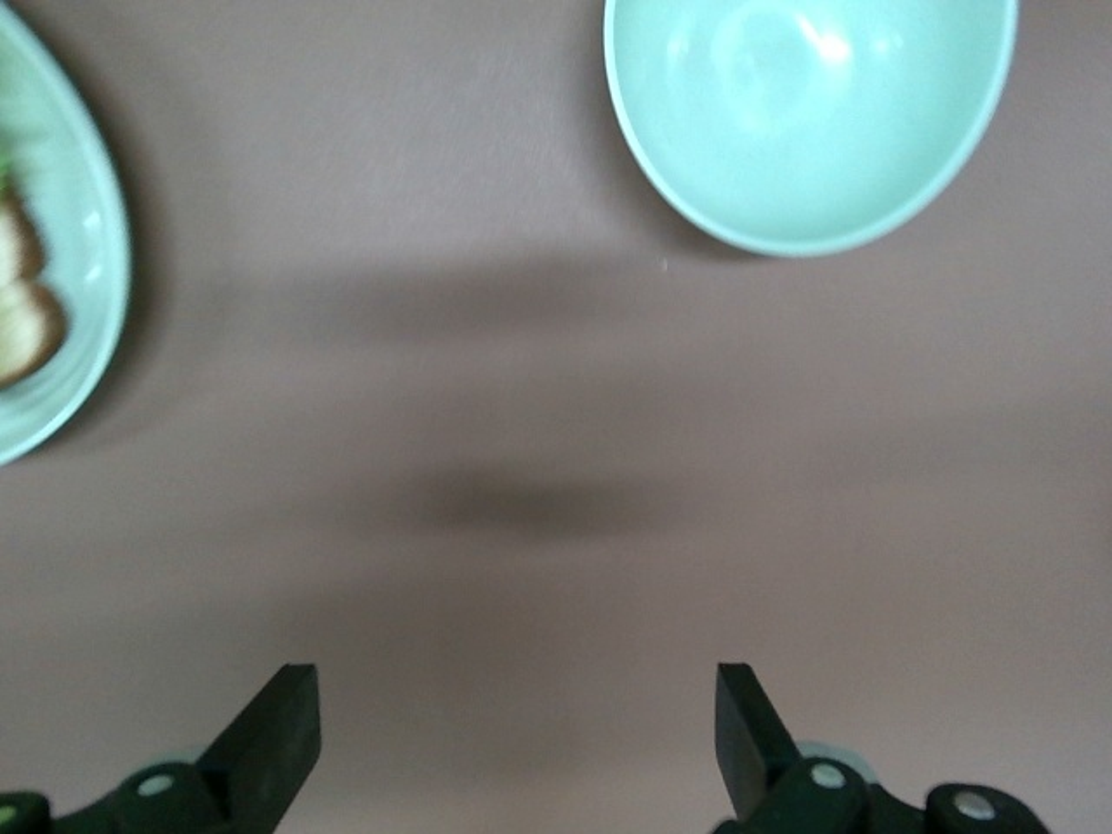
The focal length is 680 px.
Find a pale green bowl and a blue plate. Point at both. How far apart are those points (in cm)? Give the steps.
Pale green bowl: at (796, 125), depth: about 25.7 cm
Blue plate: at (66, 178), depth: about 24.9 cm
Offset across the image: about 27.6 cm
Depth offset = 25.7 - 24.9 = 0.8 cm
Distance = sqrt(offset across the image^2 + depth offset^2) = sqrt(27.6^2 + 0.8^2) = 27.6 cm
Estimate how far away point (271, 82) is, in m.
0.252
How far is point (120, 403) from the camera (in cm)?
28.3
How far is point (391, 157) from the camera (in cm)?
26.3
